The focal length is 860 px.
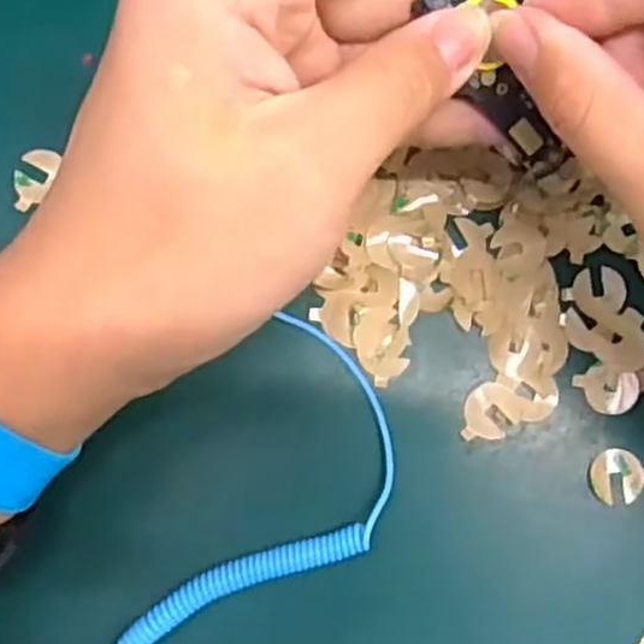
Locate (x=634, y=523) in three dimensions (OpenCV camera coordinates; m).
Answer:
(0.100, 0.064, 0.270)

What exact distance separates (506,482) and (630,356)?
0.189 ft

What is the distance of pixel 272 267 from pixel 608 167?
81 millimetres

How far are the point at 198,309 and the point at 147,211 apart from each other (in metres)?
0.02

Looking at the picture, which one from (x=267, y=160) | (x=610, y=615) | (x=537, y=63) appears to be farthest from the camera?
(x=610, y=615)

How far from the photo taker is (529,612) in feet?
0.89

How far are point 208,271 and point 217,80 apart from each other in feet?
0.13

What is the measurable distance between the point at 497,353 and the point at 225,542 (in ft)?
0.34

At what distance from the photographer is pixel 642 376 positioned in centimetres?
27.4

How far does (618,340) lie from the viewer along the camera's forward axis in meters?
0.28

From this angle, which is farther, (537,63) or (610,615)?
(610,615)

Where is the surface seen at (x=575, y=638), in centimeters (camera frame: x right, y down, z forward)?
(7.9, 9.8, 26.7)

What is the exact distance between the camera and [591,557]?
0.27 metres

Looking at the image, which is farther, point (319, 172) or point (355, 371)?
point (355, 371)

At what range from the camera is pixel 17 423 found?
7.91 inches

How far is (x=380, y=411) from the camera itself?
27.4 cm

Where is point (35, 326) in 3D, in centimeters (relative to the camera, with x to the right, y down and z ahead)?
(-6.1, 0.1, 19.3)

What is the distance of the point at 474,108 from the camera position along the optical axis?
0.758ft

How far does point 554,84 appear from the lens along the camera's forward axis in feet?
0.65

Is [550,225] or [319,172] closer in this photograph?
[319,172]

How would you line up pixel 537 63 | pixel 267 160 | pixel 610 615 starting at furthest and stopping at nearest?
pixel 610 615
pixel 537 63
pixel 267 160

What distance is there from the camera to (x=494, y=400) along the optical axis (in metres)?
0.27
